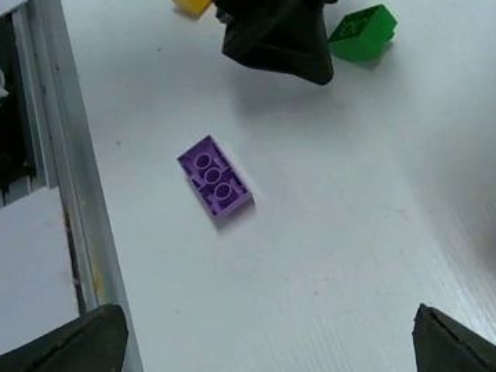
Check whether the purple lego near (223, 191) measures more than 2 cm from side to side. yes
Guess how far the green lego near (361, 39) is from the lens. roughly 38.1 cm
